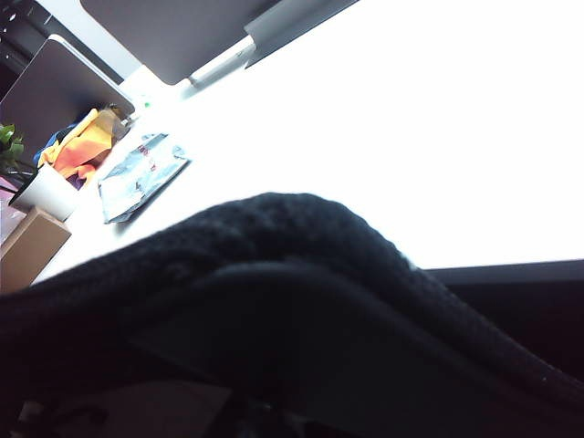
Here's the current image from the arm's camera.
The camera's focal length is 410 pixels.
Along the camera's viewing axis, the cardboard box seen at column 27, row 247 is 1157 mm out.
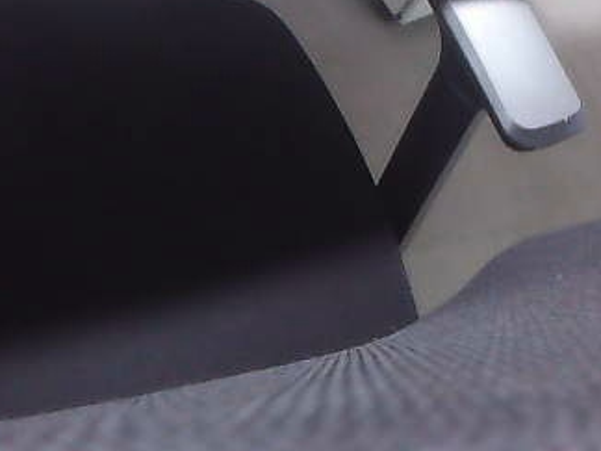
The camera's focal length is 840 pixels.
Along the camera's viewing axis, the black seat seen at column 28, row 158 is 545 mm out.
